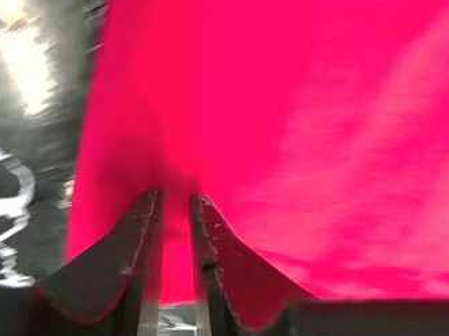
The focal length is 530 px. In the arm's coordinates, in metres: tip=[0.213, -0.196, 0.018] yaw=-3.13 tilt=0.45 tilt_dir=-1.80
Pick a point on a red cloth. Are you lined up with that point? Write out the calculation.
Red cloth: pixel (360, 48)
Going straight down, the gripper lands at: (173, 198)
Offset right in the picture: about 0.048 m
Offset up in the picture: about 0.045 m
Picture right, in the arm's axes = (cos(yaw), sin(yaw)) = (cos(-3.13), sin(-3.13)) = (-1.000, -0.012)
Picture up, in the arm's axes = (-sin(yaw), cos(yaw)) = (0.012, -1.000)
Move = offset right * picture right + offset up * picture up = 0.048 * (-1.000, -0.012) + 0.045 * (0.012, -1.000) = (-0.047, -0.046) m
New position = tip + move = (0.213, -0.196) + (-0.047, -0.046) = (0.166, -0.242) m
Length of the move = sqrt((-0.047)^2 + (-0.046)^2) = 0.066 m
Lined up (within 0.02 m)? 0.066 >= 0.02, so no
